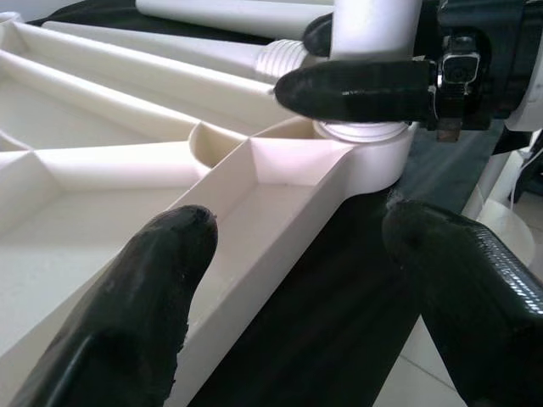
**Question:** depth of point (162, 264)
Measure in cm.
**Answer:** about 6.8 cm

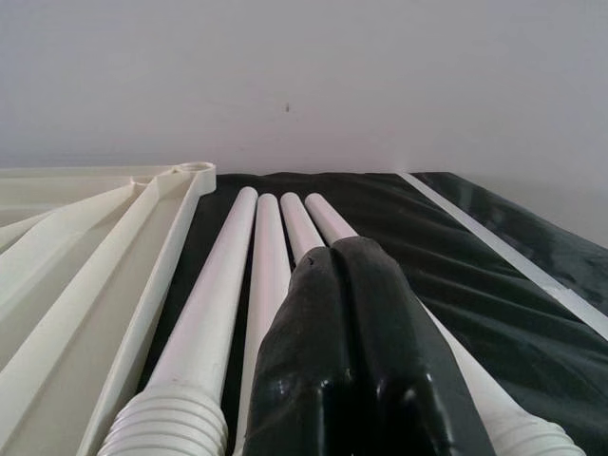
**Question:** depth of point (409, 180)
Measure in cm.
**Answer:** about 63.7 cm

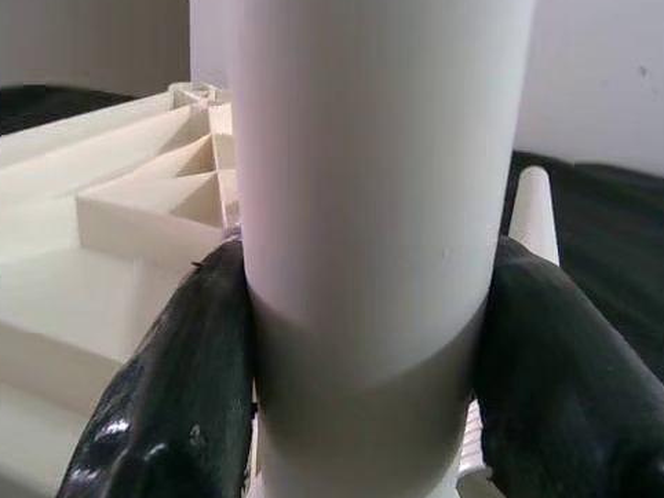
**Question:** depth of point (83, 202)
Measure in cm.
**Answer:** about 32.5 cm

